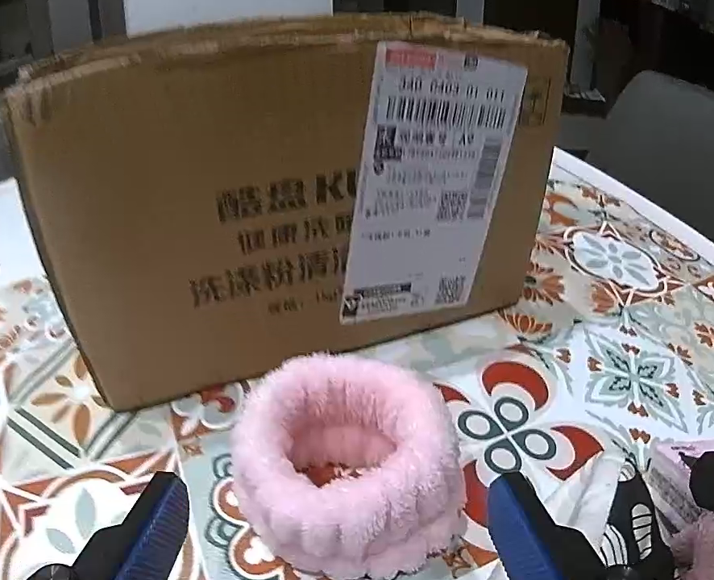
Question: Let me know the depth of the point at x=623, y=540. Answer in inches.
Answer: 4.2 inches

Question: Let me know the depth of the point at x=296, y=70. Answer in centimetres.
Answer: 15.6 centimetres

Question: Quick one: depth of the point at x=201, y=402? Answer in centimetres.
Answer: 21.4 centimetres

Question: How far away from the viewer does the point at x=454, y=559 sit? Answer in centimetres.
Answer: 15.5 centimetres

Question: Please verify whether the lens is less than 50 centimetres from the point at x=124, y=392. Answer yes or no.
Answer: yes

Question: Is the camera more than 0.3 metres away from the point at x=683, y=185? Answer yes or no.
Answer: yes

